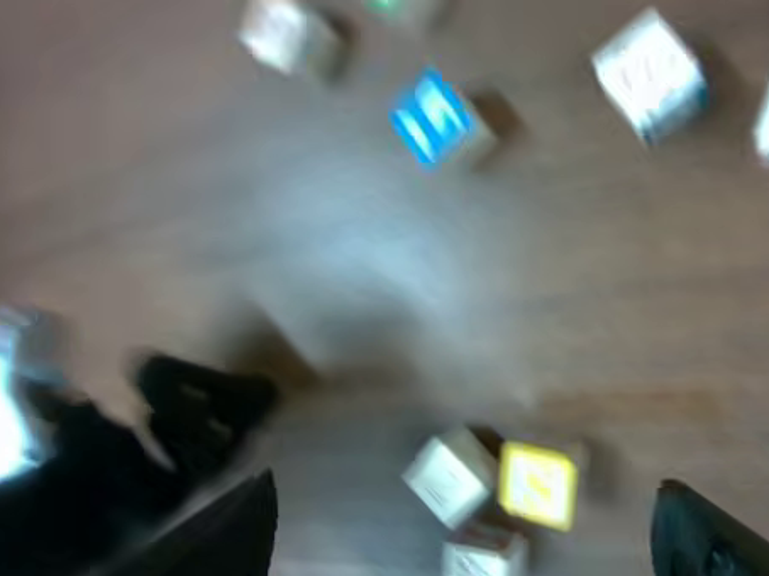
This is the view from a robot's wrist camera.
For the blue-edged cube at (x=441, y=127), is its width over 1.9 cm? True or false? True.
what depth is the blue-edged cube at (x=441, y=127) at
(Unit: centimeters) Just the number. 24.8
